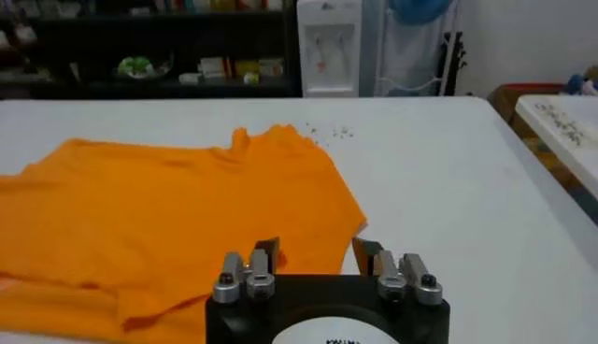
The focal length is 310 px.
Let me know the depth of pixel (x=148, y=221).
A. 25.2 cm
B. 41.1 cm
B. 41.1 cm
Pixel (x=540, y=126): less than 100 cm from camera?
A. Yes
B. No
A. Yes
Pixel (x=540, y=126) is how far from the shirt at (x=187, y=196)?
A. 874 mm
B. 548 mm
B. 548 mm
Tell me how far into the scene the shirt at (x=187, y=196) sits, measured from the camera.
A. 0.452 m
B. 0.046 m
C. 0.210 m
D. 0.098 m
A. 0.452 m
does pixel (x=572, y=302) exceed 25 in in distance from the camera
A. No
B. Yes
A. No
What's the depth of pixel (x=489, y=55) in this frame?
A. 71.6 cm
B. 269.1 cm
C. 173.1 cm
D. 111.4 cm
C. 173.1 cm
